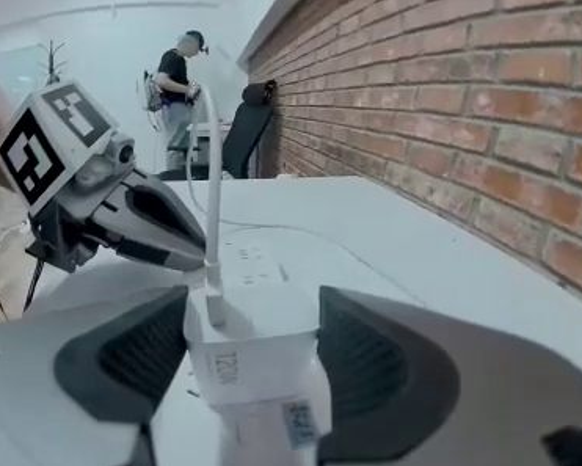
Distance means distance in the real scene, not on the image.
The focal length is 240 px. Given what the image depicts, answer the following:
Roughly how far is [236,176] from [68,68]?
2450 millimetres

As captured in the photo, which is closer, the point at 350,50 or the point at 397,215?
the point at 397,215

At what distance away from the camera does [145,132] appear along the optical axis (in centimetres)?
211.0

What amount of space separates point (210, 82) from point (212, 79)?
0.040m

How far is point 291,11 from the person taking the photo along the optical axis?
862 mm

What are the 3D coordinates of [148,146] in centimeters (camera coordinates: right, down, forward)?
(-158.4, -90.9, 219.2)

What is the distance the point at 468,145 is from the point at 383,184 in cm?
24.4

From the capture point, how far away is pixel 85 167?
13.4 cm

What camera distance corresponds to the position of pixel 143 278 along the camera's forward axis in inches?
9.26

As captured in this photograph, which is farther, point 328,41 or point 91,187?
point 328,41

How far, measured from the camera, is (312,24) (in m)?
0.749

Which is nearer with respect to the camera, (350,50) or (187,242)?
(187,242)

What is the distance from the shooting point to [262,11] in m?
0.918

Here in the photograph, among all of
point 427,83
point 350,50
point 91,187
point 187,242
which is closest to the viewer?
point 91,187

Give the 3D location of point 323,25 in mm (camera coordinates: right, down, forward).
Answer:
(161, -769, 688)

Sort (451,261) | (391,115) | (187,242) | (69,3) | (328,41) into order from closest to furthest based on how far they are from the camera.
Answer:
(187,242)
(451,261)
(391,115)
(328,41)
(69,3)

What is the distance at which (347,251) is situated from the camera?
0.327 m

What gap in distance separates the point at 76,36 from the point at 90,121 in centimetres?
309.9

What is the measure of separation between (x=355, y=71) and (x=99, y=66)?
273.7 cm

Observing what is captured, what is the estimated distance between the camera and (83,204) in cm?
13.6

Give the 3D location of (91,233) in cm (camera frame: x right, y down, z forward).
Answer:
(-16.5, 0.9, 15.9)

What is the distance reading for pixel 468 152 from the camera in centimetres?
36.3
